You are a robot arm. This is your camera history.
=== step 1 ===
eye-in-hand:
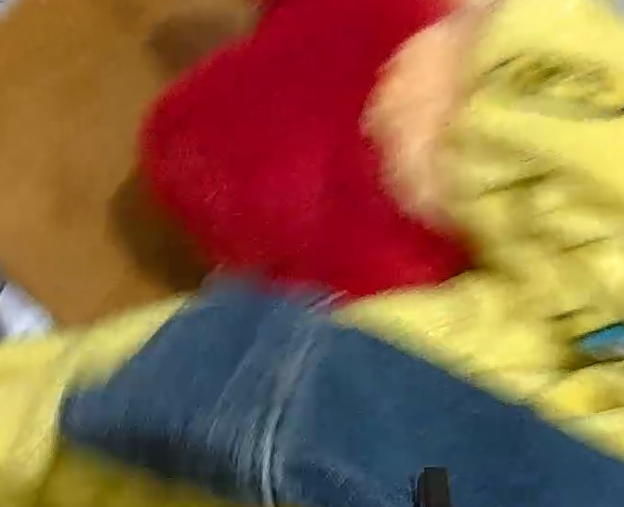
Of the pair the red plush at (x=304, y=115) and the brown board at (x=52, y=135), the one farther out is the brown board.
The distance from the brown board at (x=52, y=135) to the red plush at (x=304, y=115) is 15.2 cm.
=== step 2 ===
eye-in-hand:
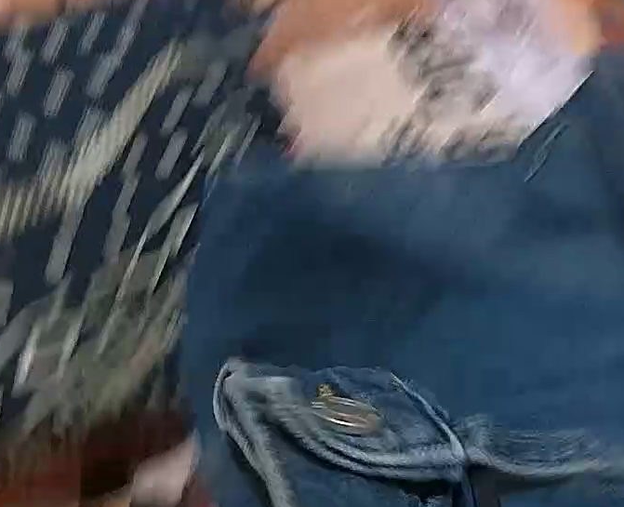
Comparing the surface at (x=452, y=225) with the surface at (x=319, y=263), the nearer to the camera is the surface at (x=319, y=263).
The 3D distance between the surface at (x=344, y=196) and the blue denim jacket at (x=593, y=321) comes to 11.5 cm.
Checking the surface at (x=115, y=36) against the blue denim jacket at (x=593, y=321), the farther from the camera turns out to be the surface at (x=115, y=36).
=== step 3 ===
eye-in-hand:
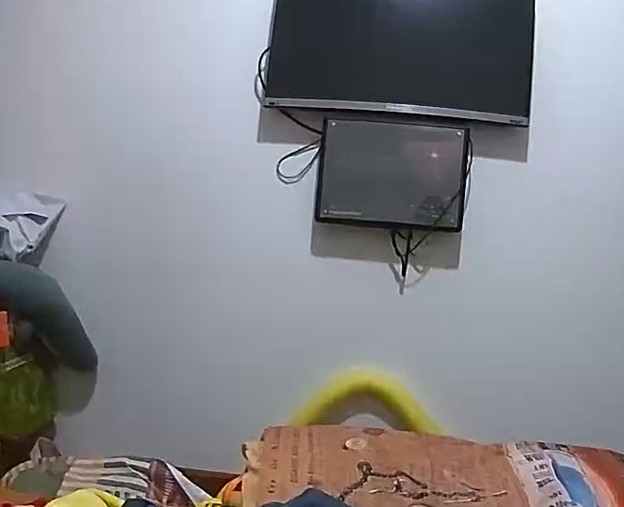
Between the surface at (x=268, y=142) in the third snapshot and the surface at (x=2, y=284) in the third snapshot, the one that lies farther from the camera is the surface at (x=268, y=142) in the third snapshot.
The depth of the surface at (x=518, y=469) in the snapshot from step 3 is 85.0 cm.
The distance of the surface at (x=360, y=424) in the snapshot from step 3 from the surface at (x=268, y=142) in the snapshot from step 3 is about 86.3 cm.
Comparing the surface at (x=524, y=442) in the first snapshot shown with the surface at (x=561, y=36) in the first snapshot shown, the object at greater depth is the surface at (x=561, y=36) in the first snapshot shown.
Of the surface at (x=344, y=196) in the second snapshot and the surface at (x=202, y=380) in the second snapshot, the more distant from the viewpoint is the surface at (x=344, y=196) in the second snapshot.
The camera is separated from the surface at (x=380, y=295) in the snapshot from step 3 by 161.4 cm.
